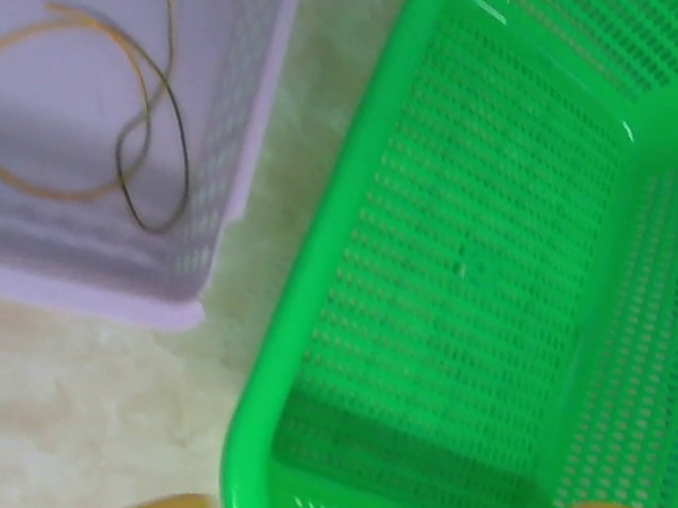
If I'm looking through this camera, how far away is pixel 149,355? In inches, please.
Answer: 11.8 in.
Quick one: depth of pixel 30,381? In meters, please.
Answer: 0.278 m.
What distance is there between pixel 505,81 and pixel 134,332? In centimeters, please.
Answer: 26.7 cm.
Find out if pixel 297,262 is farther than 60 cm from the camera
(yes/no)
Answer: No.
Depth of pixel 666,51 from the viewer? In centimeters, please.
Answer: 38.1 cm.
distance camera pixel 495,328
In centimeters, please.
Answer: 37.6 cm.
